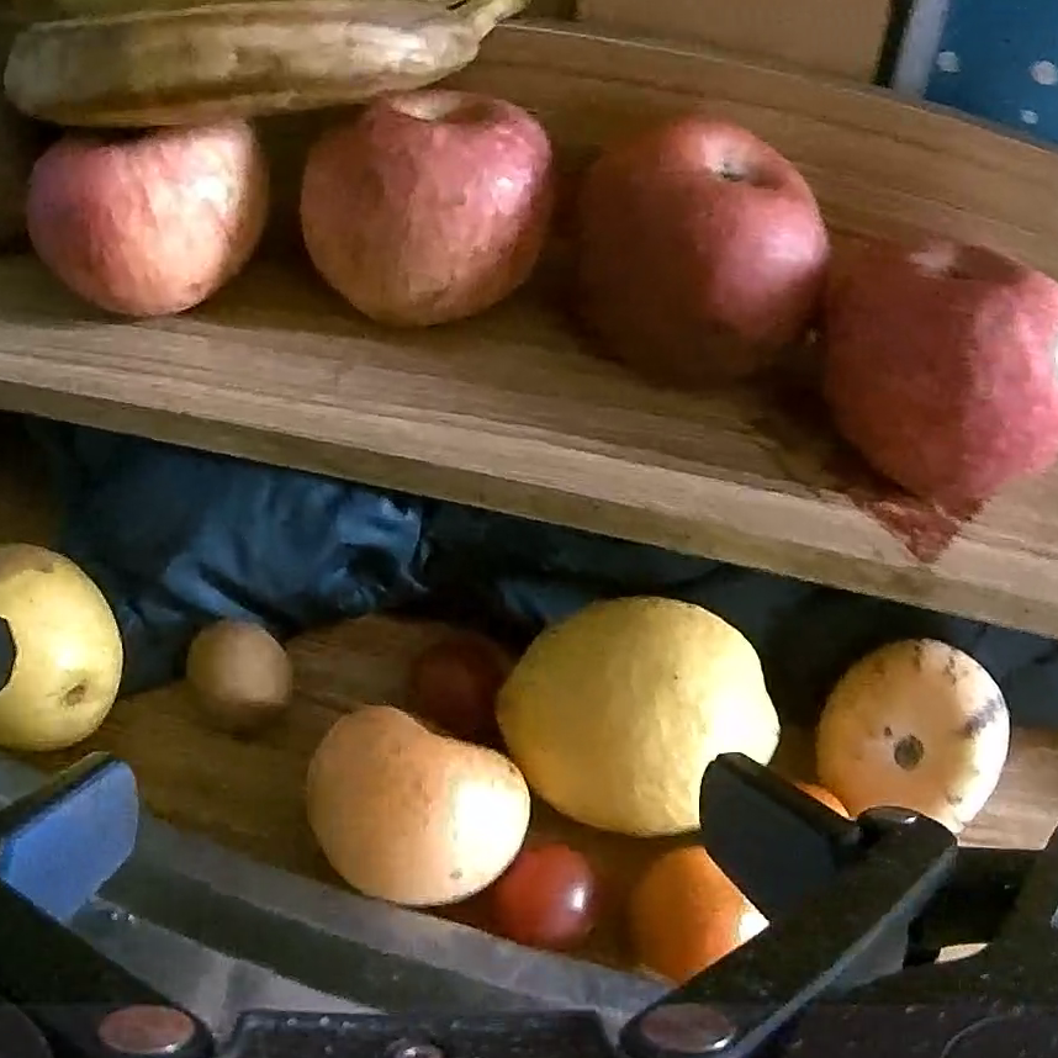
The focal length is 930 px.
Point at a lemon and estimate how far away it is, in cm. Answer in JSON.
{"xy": [624, 702], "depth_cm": 18.7}
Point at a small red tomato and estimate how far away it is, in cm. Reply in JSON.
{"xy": [548, 897], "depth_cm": 18.4}
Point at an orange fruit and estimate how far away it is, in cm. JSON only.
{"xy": [686, 913], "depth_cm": 17.7}
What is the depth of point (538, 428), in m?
0.214
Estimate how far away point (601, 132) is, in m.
0.237
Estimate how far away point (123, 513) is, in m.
0.238
